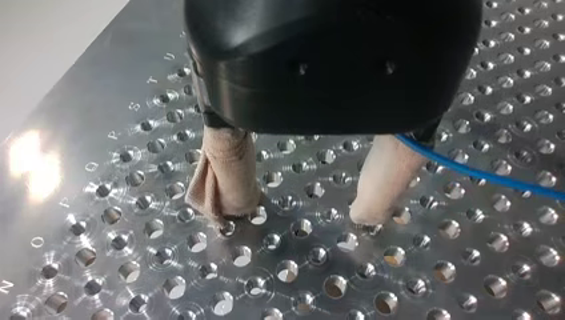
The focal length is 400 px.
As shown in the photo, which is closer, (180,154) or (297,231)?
(297,231)

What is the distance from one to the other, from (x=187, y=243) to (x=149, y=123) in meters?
0.071

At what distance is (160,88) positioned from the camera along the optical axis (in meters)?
0.220

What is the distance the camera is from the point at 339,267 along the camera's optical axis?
0.166m

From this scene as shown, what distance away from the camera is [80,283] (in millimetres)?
162

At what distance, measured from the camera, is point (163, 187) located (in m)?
0.186

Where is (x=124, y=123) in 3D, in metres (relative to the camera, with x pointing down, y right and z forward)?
(-0.025, -0.083, 0.207)

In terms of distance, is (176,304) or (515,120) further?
(515,120)

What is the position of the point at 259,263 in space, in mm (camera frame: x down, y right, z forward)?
(37, -12, 167)

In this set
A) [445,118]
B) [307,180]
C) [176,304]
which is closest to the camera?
[176,304]

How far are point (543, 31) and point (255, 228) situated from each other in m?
0.216

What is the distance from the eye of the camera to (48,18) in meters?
0.256

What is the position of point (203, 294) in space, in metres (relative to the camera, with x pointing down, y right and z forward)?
(0.048, -0.033, 0.160)

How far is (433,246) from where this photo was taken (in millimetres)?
171

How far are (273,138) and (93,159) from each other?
8.7 cm

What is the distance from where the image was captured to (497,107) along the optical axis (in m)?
0.217

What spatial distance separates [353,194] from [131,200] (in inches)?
3.96

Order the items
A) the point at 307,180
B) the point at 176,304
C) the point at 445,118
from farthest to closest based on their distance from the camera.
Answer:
the point at 445,118, the point at 307,180, the point at 176,304

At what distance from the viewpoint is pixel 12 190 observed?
185 millimetres

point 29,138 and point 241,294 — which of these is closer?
point 241,294

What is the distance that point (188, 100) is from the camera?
0.708ft

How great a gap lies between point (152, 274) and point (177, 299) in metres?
0.015
